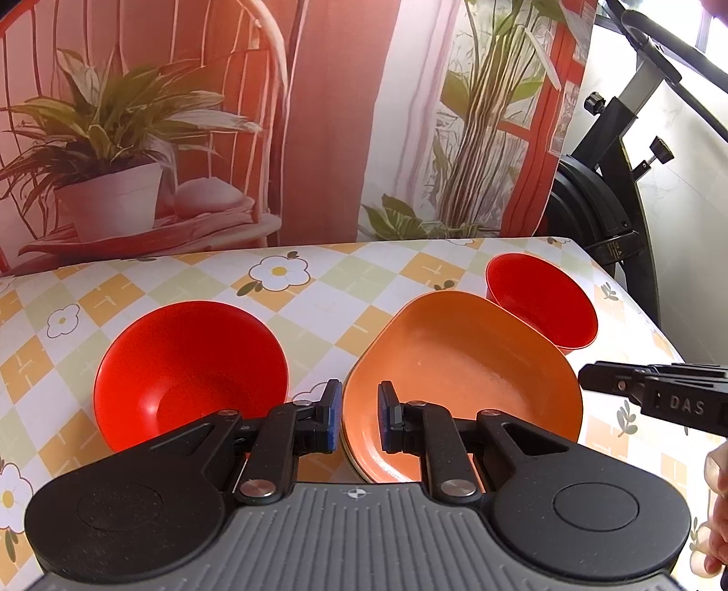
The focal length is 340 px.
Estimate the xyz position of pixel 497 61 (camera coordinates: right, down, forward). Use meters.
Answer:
(0.200, -0.352, 0.360)

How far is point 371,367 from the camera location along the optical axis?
7.55 inches

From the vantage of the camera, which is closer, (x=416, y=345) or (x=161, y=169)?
(x=416, y=345)

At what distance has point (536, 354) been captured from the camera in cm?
20.3

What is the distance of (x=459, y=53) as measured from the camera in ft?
1.14

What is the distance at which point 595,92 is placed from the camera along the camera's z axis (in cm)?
47.6

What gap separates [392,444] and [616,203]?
72.2 centimetres

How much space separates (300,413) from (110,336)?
0.23 meters

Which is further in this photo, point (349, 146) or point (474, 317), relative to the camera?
point (349, 146)

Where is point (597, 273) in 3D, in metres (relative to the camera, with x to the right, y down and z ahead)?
(0.356, -0.050, 0.412)

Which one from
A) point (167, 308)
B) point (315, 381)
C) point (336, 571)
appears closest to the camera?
point (336, 571)

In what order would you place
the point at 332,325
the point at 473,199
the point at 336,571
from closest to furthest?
the point at 336,571, the point at 332,325, the point at 473,199

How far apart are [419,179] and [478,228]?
0.18 m

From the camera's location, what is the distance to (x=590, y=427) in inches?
9.20

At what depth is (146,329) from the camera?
7.54 inches

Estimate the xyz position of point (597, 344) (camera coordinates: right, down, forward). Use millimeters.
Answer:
(265, 40, 306)

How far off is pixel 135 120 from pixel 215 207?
16.1cm

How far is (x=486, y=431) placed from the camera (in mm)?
85

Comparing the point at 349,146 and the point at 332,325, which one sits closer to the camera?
the point at 332,325

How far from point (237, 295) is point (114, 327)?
0.387 feet

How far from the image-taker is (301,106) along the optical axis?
341 mm

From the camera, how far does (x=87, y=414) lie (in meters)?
0.18

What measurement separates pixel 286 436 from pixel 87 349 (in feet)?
0.82
